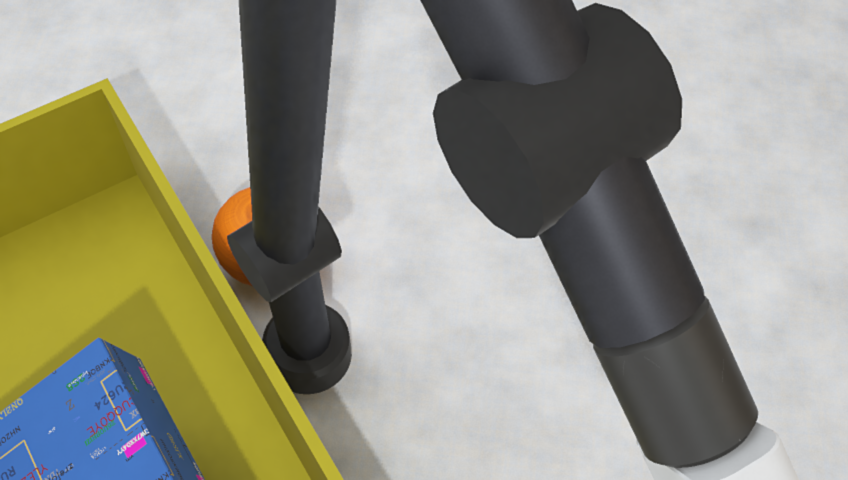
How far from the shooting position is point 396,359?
2.651ft

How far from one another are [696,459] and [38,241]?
2.276 ft

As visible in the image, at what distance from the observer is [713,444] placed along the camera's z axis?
313 mm

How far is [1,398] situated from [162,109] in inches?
12.04

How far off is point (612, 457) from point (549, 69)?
53.6cm

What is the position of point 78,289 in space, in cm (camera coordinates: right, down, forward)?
(-28.9, 4.1, 84.0)

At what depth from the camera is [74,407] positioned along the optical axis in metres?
0.64

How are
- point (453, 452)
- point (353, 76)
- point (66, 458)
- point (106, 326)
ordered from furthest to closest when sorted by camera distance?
point (353, 76)
point (106, 326)
point (453, 452)
point (66, 458)

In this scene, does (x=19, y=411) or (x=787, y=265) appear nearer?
(x=19, y=411)

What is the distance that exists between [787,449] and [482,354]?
0.800 ft

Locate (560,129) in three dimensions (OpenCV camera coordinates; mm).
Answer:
(38, -31, 282)

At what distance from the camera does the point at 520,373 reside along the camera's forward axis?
0.80m

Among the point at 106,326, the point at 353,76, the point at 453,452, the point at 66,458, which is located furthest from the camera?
the point at 353,76

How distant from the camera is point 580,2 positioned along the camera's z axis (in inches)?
40.15

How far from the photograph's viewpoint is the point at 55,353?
2.652 ft

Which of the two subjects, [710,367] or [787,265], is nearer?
[710,367]

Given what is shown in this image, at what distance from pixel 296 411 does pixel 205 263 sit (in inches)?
5.28

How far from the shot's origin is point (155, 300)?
834 mm

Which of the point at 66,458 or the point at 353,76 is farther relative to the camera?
the point at 353,76

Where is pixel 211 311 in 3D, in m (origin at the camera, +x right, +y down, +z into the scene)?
(-0.175, 0.059, 0.828)

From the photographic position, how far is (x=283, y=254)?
0.63 meters

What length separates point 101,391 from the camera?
0.64 m
